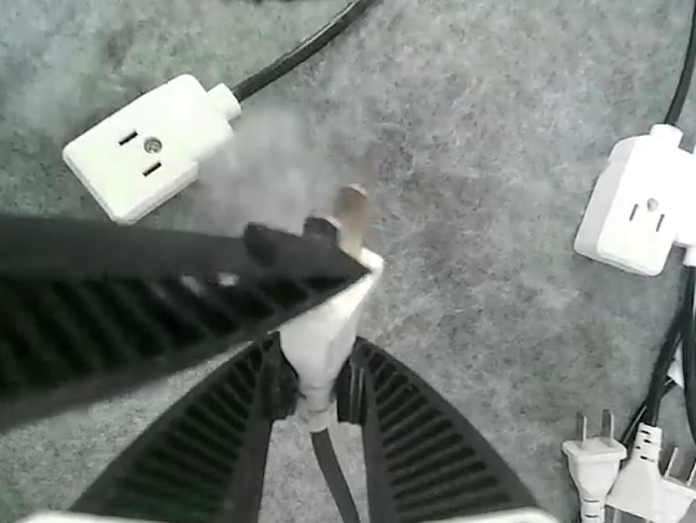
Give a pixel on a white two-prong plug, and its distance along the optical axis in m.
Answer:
(324, 318), 0.099 m

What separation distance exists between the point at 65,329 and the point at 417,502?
5.2 cm

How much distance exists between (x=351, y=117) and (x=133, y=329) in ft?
0.502

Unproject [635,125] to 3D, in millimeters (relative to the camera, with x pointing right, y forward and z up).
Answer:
(116, 225, 55)

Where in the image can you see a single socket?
(150, 148)

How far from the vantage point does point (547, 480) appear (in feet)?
0.785

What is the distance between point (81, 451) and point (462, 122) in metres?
0.189

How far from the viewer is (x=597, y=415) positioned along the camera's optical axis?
0.783 feet

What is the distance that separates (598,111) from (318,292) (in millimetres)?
178

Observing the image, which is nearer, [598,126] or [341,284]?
[341,284]

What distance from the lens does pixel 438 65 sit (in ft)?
0.692

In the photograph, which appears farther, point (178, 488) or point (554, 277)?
point (554, 277)

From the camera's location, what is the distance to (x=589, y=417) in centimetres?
23.8

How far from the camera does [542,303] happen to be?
0.228 meters

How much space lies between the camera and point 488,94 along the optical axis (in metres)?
0.215

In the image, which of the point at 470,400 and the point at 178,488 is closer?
the point at 178,488

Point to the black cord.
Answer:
(329,478)

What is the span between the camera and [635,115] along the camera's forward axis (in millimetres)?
224

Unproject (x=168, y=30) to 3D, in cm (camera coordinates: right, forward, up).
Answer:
(-6.2, 19.6, 8.0)

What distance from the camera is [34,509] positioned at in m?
0.211
